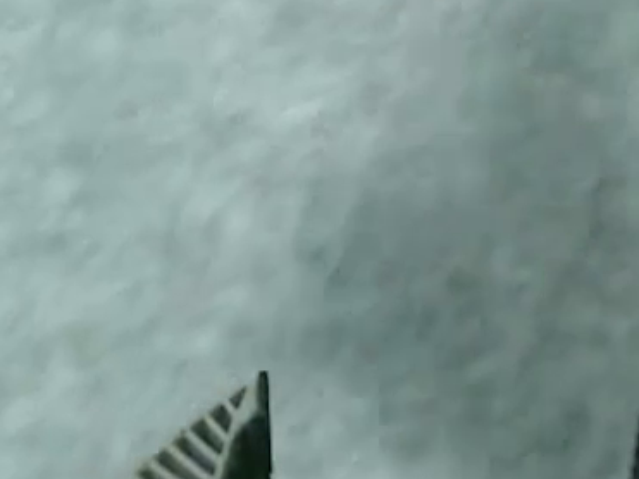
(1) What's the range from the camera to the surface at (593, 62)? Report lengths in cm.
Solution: 17.9 cm
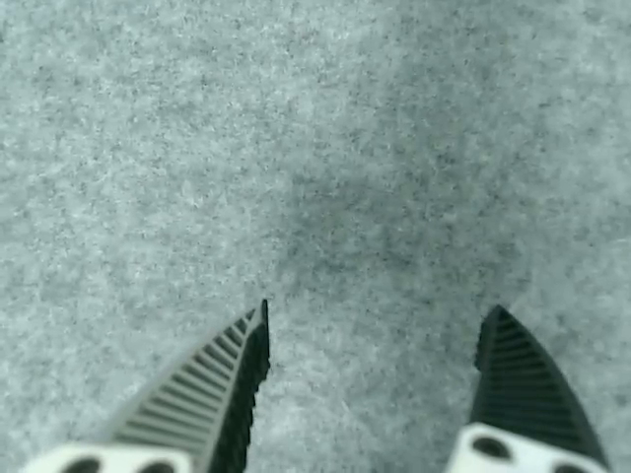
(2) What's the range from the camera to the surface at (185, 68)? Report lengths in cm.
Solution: 15.1 cm
